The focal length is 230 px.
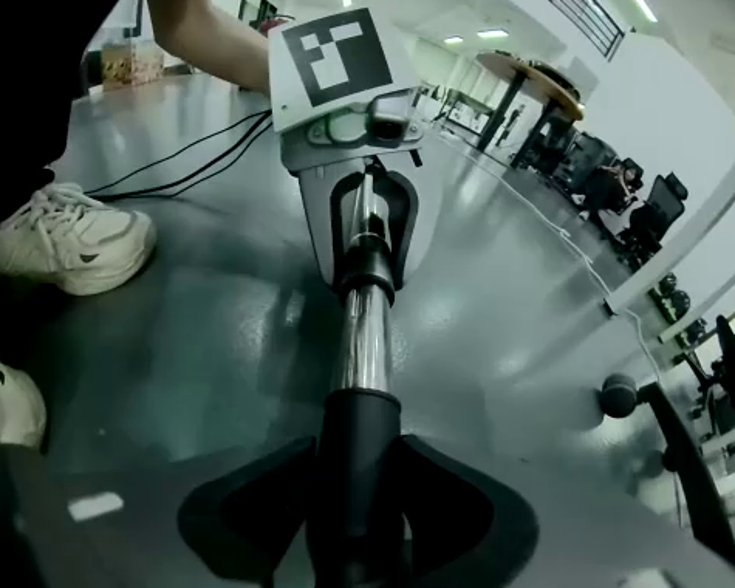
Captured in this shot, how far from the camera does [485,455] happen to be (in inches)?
6.18

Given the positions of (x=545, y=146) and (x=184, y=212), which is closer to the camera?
(x=184, y=212)

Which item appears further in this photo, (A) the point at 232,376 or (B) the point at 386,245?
(B) the point at 386,245

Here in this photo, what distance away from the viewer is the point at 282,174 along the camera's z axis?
0.376 m

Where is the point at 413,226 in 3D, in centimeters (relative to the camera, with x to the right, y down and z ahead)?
(3.6, -5.4, 18.3)

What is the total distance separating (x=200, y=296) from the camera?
0.187 m

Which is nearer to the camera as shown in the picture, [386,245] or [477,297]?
[386,245]

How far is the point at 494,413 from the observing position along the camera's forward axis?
18.8cm

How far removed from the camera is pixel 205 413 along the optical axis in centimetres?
12.8

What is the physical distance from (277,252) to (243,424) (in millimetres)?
177

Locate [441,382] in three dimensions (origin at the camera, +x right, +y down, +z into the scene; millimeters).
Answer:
(68, 79, 196)

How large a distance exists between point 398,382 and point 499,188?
1.001m

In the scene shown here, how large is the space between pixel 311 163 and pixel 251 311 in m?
0.130

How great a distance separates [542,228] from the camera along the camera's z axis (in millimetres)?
727

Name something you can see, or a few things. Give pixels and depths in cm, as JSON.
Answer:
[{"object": "black nozzle", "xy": [362, 440], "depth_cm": 8.5}]

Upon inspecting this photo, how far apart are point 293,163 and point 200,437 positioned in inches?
7.97

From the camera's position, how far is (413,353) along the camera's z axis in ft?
0.687

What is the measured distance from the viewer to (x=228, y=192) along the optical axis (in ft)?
0.996
